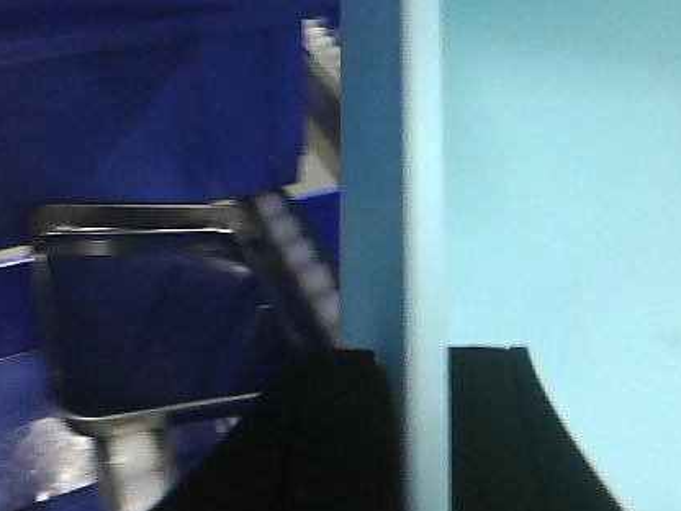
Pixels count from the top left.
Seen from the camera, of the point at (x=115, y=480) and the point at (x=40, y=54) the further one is the point at (x=40, y=54).
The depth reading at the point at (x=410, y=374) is 3.8 inches.
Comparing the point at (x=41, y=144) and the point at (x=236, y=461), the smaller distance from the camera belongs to the point at (x=236, y=461).
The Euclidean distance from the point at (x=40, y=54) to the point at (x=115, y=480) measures 11.8 inches.
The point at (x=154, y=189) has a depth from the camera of 27.6 inches.
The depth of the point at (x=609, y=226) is 8.4 inches.
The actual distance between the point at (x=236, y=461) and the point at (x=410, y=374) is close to 0.9 inches.
